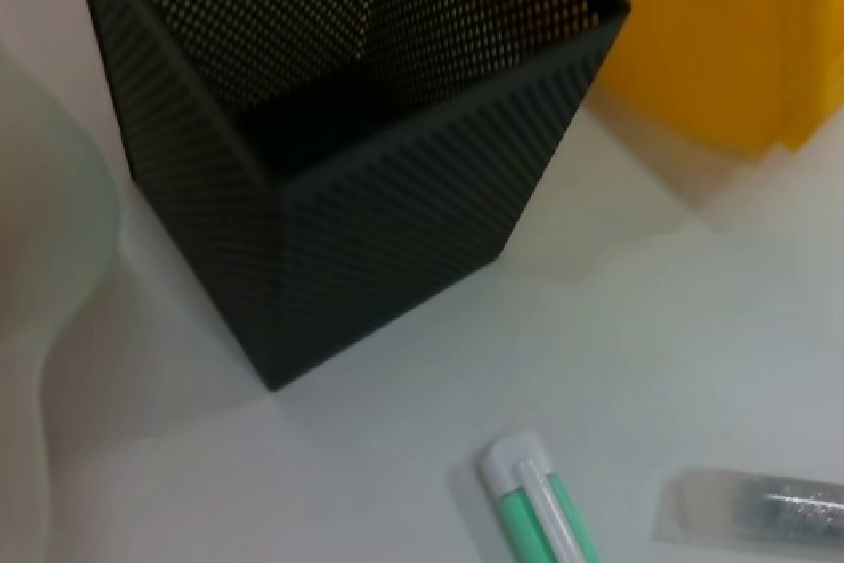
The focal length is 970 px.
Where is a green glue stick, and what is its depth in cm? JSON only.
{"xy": [557, 552], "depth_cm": 21.9}
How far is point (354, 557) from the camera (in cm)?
22.3
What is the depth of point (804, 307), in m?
0.28
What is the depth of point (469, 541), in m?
0.23
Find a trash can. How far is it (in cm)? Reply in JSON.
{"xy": [354, 32], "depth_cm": 26.0}
